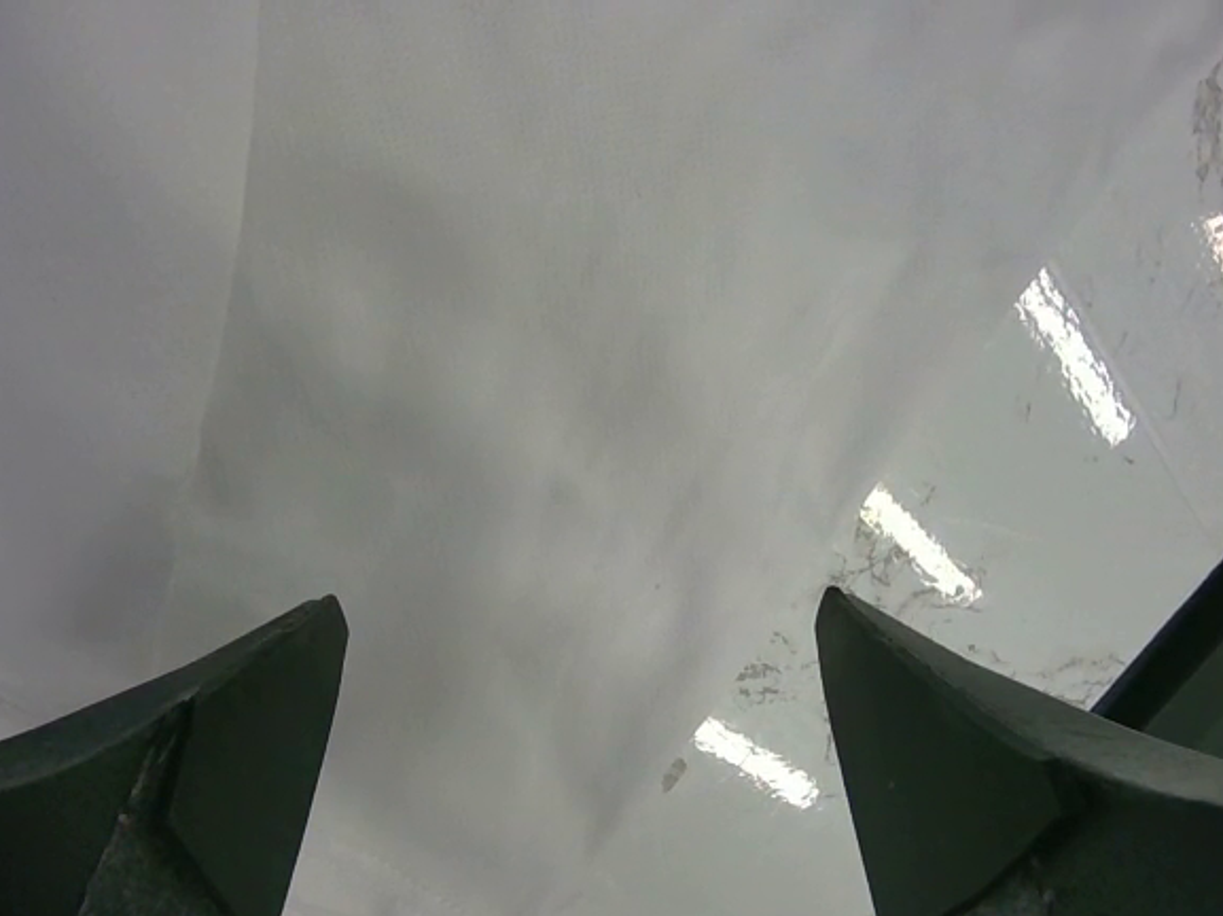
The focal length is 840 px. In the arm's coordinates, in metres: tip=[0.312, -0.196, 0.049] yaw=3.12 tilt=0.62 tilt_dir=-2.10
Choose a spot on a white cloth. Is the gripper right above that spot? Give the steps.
White cloth: at (518, 327)
Going straight down, the gripper lands at: (515, 536)
Error right in the image ≈ 0.002 m
Error up in the image ≈ 0.046 m
Image right, in the arm's axes = (cos(yaw), sin(yaw)) = (cos(3.12), sin(3.12)) = (-1.000, 0.022)
Image up, in the arm's axes = (-sin(yaw), cos(yaw)) = (-0.022, -1.000)
Move = error right × image right + error up × image up = 0.002 × (-1.000, 0.022) + 0.046 × (-0.022, -1.000) = (-0.003, -0.046) m
Goal = tip + move = (0.312, -0.196) + (-0.003, -0.046) = (0.309, -0.242) m
Length of the move = √((-0.003)² + (-0.046)²) = 0.046 m
Lined up (within 0.02 m)? 0.046 ≥ 0.02, so no
